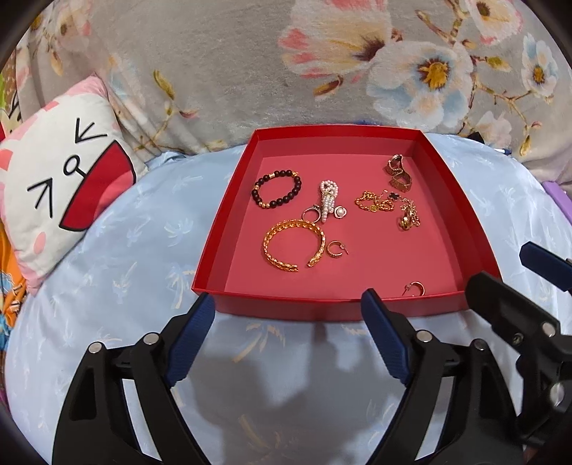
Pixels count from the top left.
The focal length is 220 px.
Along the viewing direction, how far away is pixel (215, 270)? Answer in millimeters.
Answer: The camera sees pixel (215, 270) at a depth of 177 millimeters.
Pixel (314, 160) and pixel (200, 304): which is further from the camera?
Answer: Between pixel (200, 304) and pixel (314, 160), the one that lies farther from the camera is pixel (314, 160).
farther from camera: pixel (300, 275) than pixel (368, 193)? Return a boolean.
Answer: False
